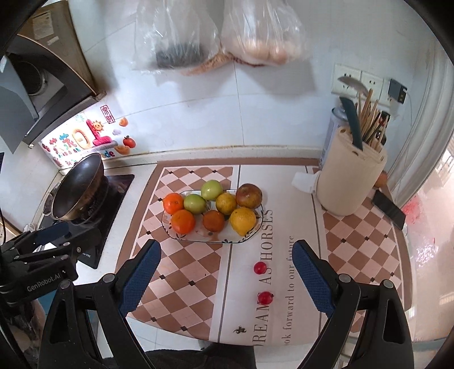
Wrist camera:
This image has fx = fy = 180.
To start with the rightmost of the two items in the image, which should the arm pick up, the lemon or the black wok? Answer: the lemon
Numbering the items starting from the image's left edge, which gets number 1, the black wok or the dark red apple? Answer: the black wok
